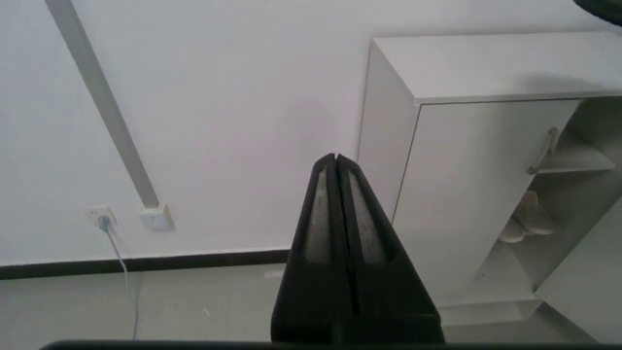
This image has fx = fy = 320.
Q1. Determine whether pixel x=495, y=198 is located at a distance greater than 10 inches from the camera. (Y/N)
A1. Y.

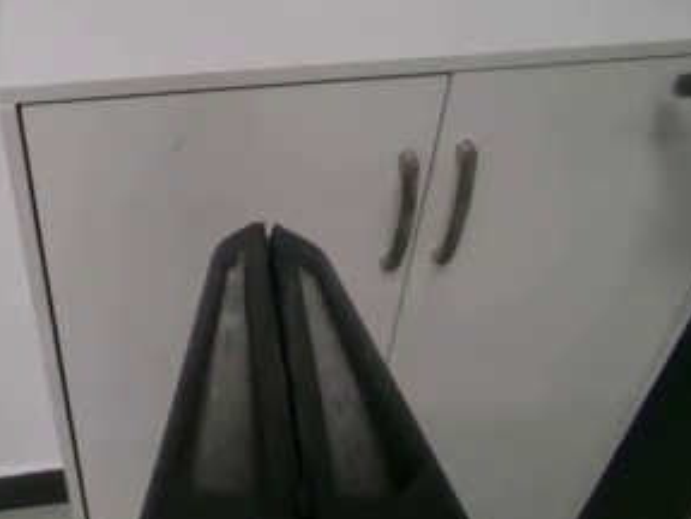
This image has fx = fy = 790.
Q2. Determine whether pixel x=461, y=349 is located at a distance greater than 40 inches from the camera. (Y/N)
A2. N.

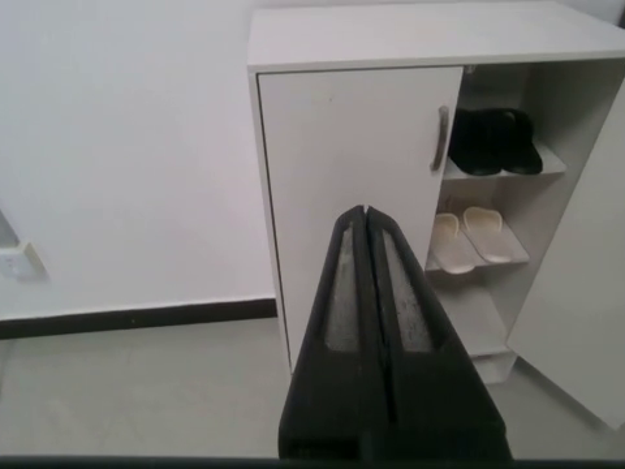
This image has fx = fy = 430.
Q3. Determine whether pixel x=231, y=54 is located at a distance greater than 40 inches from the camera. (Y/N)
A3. N.

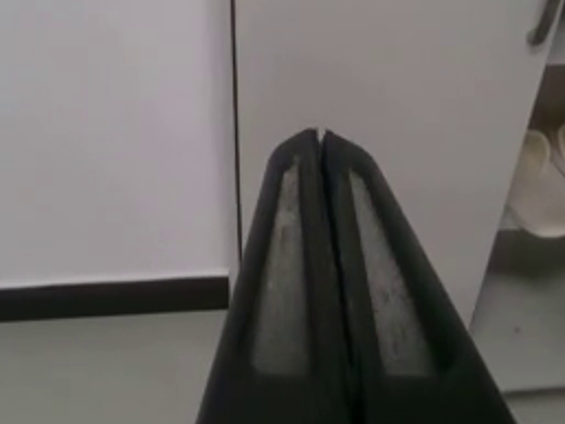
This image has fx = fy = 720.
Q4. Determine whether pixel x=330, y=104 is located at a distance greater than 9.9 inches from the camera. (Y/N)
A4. Y.

